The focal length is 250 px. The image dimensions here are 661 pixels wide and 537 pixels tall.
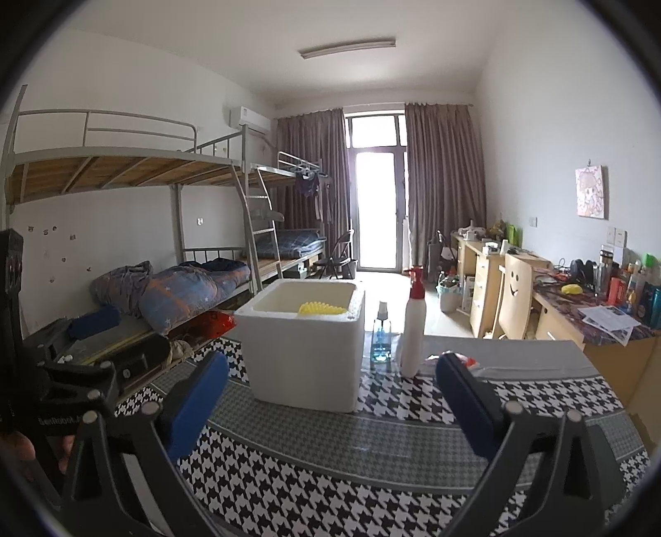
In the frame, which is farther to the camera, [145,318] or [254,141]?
[254,141]

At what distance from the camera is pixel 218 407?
1.152 ft

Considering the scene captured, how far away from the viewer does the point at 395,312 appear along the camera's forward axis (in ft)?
8.414

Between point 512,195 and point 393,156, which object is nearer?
point 512,195

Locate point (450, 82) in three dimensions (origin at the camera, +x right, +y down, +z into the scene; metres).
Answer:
(1.792, -2.969, 2.588)

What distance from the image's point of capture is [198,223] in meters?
2.642

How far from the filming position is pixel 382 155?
361.6 cm

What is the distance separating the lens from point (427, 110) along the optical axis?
3020 mm

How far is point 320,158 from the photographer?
372.2 centimetres

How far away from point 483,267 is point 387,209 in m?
2.390

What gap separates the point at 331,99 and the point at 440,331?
3.816 m

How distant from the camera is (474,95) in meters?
2.658

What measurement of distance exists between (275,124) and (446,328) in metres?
4.115

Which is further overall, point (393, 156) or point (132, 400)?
point (393, 156)

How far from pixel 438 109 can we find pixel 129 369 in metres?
4.298

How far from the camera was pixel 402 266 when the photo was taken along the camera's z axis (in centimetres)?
395.5

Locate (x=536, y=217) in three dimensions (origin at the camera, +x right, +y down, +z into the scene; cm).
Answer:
(175.7, -54.4, 158.8)

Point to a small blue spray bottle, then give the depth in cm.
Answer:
(381,337), 47.1 cm
